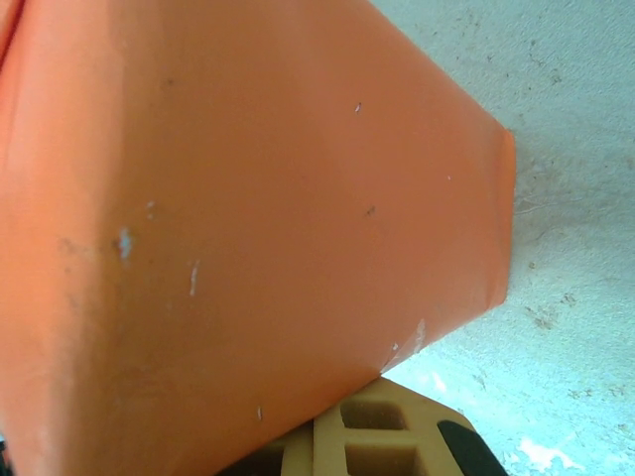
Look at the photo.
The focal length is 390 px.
distance from camera to the spot at (481, 29)?
Answer:
The camera is 0.151 m from the spot at (481, 29).
Which one's further back, the spot at (396, 350) or the spot at (566, 297)?
Answer:
The spot at (566, 297) is further away.
Okay, the spot at (382, 317) versus the spot at (143, 355): which one's closer to the camera?
Answer:
The spot at (143, 355) is closer.
Would you say the spot at (397, 247) or the spot at (257, 134) is farther from the camera?
Answer:
The spot at (397, 247) is the farther one.
The spot at (143, 355) and the spot at (566, 297): distance?
Answer:
roughly 0.145 m
